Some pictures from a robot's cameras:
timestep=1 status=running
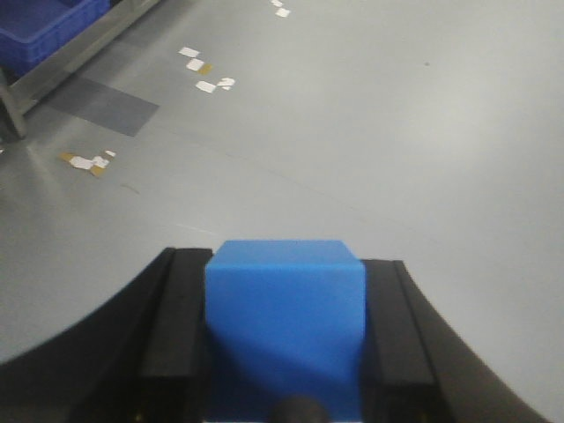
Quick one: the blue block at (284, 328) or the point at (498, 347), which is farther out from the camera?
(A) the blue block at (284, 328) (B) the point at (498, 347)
(B)

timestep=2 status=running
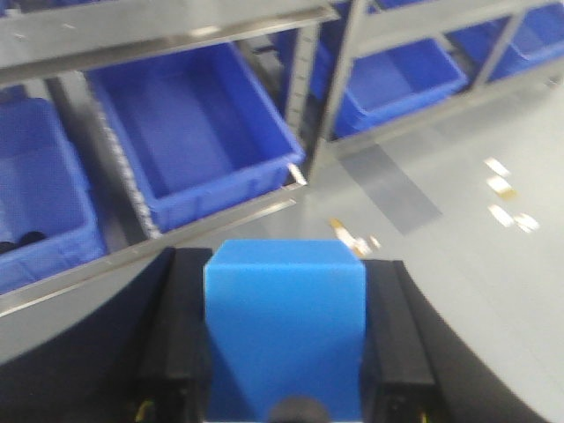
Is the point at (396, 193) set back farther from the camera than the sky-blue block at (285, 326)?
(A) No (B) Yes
(B)

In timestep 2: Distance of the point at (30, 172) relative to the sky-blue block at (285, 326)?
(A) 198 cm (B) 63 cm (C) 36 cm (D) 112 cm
(D)

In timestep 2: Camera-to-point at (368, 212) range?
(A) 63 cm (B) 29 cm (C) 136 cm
(C)

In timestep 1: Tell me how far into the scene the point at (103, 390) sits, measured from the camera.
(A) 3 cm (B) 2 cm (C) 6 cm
(C)

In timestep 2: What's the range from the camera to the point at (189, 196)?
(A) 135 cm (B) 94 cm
(B)

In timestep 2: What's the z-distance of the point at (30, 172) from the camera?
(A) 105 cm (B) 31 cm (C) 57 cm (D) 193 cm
(A)

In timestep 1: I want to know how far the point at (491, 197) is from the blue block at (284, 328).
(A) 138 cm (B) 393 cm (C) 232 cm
(A)

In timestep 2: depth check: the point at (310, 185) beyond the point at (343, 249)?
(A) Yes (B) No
(A)

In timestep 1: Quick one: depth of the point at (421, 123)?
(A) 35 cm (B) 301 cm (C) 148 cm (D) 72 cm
(C)

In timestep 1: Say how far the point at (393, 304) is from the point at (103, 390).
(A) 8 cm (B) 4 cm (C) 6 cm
(C)

